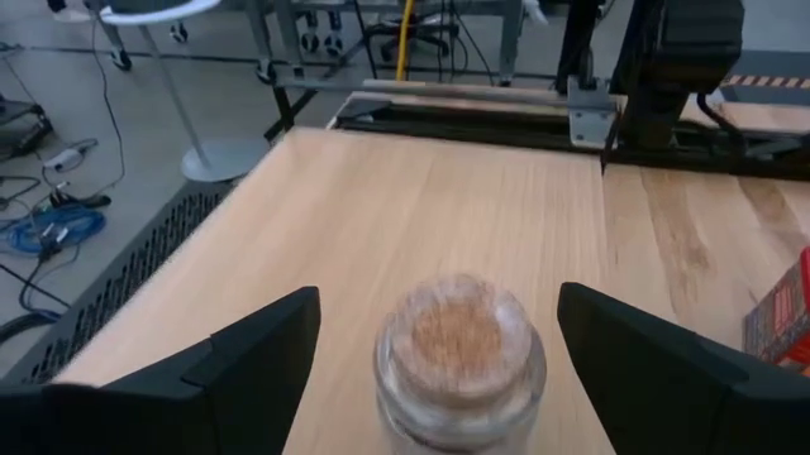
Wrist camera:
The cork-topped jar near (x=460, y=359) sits 3 in from the camera.
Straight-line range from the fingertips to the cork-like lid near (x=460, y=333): 1 in.
